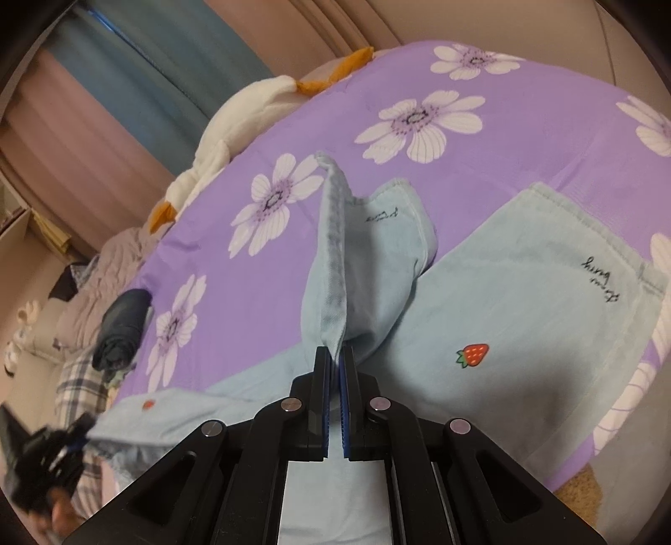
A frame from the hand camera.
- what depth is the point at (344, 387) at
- Somewhere near 9.2 cm.
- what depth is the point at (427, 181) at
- Somewhere near 24.9 cm.
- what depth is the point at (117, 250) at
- Somewhere near 100.6 cm.
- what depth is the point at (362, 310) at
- Somewhere near 16.2 cm.
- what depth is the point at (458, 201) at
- Somewhere near 21.0 cm.
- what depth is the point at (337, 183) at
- Somewhere near 18.4 cm.
